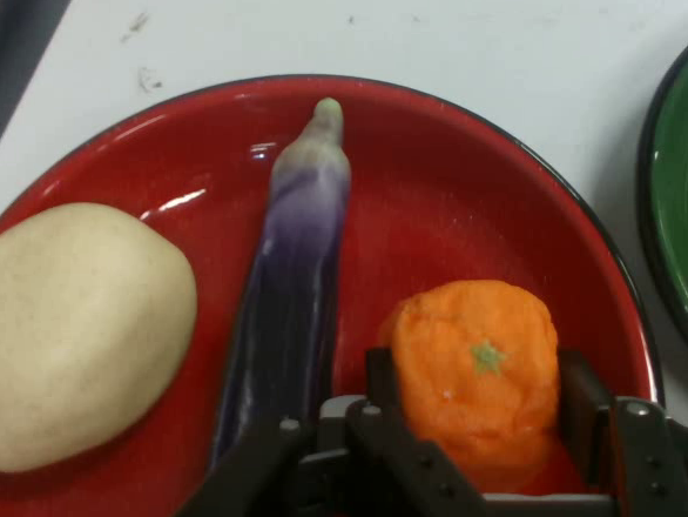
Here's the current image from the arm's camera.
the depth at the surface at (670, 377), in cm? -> Approximately 24 centimeters
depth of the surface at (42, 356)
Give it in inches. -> Approximately 8 inches
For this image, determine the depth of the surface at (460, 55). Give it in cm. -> Approximately 31 centimeters
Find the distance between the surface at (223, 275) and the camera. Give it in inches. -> Approximately 11 inches
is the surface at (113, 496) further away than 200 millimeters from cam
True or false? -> True
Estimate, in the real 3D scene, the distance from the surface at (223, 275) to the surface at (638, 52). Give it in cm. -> Approximately 20 centimeters
